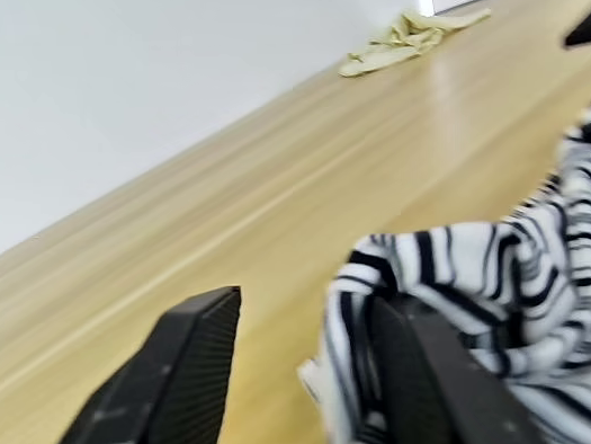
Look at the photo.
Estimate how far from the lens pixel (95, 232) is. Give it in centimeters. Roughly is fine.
45 cm

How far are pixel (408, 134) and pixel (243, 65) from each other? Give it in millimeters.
386 mm

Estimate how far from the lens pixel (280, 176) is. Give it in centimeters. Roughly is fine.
36 cm

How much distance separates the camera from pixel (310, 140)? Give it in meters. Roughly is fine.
0.42 m

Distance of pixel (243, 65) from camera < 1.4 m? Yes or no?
yes

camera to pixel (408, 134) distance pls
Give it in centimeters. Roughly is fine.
33 cm

